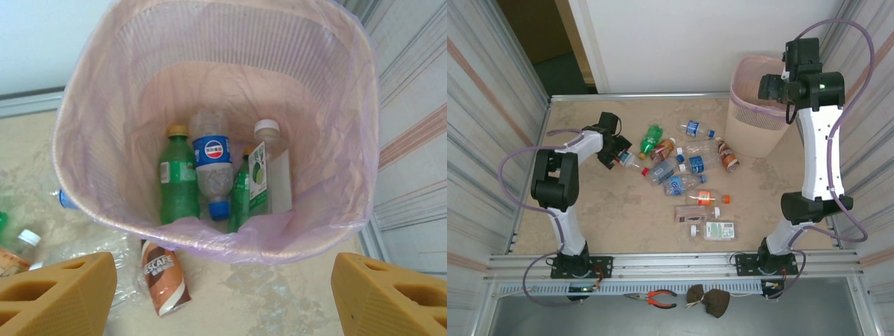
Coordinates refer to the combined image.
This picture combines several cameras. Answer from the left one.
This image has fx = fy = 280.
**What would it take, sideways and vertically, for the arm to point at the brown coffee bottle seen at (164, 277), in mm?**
Left 87 mm, down 249 mm

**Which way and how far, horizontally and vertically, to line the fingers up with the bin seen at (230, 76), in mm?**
Right 7 mm, up 13 mm

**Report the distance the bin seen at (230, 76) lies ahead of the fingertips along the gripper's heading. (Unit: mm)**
319 mm

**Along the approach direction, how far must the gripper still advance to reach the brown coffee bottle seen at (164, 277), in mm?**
213 mm

